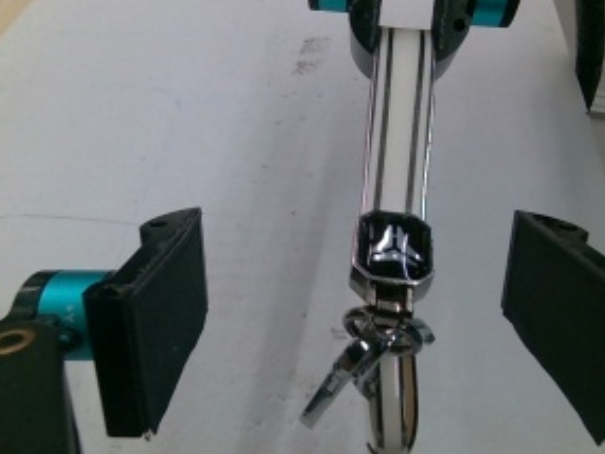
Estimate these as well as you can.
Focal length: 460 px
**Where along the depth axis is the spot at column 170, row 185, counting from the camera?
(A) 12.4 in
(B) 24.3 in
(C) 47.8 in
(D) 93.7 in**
A

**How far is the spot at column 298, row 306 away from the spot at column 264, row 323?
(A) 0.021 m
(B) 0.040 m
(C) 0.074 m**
A

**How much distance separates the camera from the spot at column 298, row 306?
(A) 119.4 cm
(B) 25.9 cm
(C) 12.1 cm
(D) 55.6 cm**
B

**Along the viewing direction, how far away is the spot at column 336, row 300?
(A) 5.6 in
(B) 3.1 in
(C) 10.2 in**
C

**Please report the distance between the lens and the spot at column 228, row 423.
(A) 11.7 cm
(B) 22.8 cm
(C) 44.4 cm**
B

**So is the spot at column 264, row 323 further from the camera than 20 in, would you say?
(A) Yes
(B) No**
B

